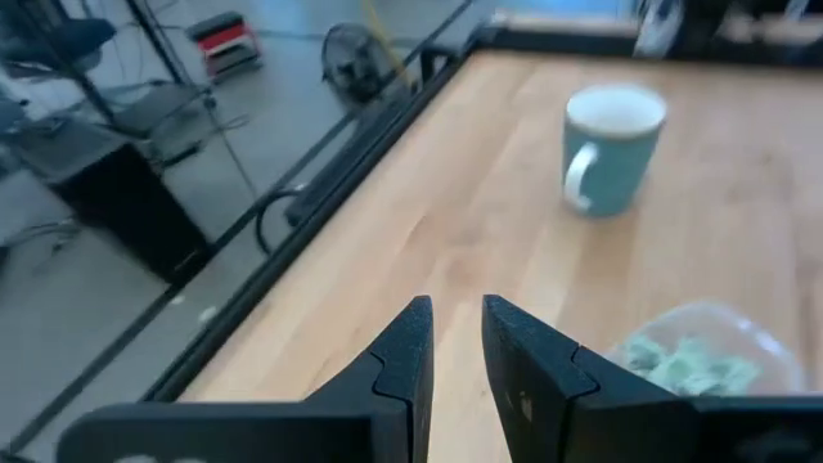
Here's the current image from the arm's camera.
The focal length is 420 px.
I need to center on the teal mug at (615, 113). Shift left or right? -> right
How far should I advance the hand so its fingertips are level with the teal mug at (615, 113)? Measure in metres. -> roughly 0.316 m
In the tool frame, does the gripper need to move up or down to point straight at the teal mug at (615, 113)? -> up
